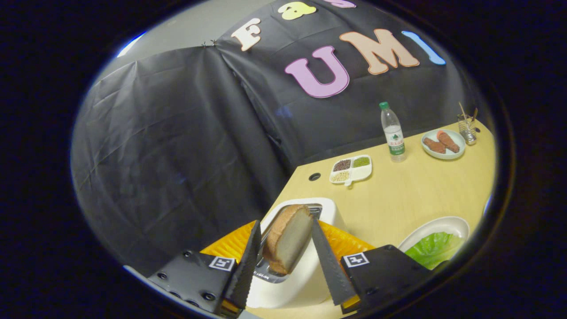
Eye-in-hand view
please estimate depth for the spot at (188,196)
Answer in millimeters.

528

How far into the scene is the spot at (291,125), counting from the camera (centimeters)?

91.4

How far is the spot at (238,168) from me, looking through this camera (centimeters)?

77.5

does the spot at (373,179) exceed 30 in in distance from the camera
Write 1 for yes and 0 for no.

0

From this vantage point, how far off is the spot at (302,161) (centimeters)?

100.0

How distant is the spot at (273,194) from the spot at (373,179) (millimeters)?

654

